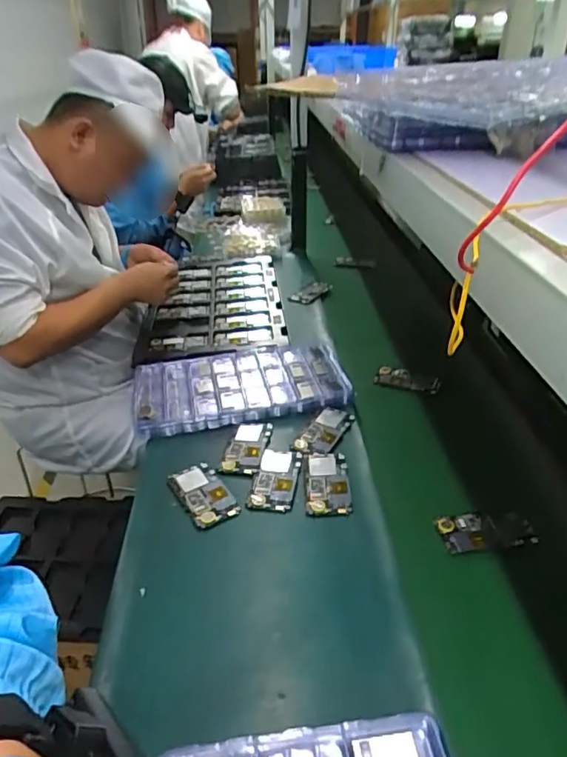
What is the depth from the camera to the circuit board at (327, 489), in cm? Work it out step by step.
Edge pixels: (329, 453), (329, 516)
Actual size across the line of sight ≈ 9.0 cm
Size in pixels = 516 − 453 = 63 px
Focal length ≈ 560 px
Depth = focal length × actual size ÷ size in pixels = 560 × 9.0 ÷ 63 = 80.0 cm
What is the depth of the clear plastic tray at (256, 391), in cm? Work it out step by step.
Edge pixels: (135, 405), (343, 369)
Actual size across the line of sight ≈ 37.0 cm
Size in pixels = √((343 − 135)² + (405 − 369)²) = 211 px
Depth = focal length × actual size ÷ size in pixels = 560 × 37.0 ÷ 211 = 98.2 cm
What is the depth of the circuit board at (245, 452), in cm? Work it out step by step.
Edge pixels: (256, 423), (235, 475)
Actual size across the line of sight ≈ 8.7 cm
Size in pixels = √((256 − 235)² + (475 − 423)²) = 56 px
Depth = focal length × actual size ÷ size in pixels = 560 × 8.7 ÷ 56 = 87.0 cm
